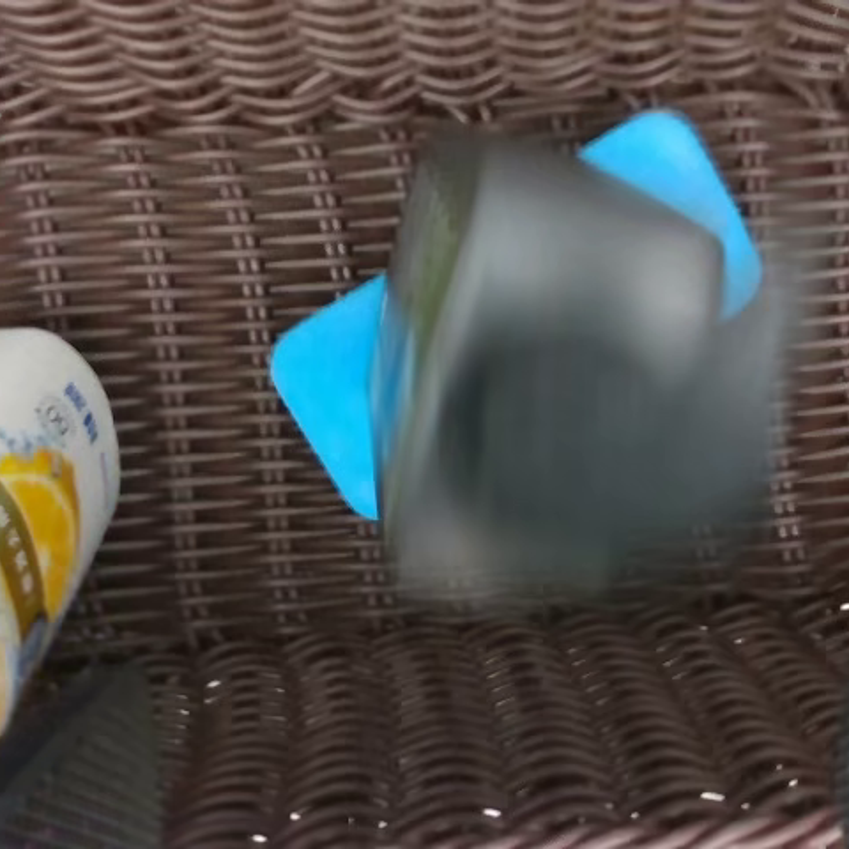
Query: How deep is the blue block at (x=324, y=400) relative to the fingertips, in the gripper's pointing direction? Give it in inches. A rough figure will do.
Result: 6 in
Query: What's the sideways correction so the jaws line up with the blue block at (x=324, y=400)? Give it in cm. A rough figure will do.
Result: 4 cm left
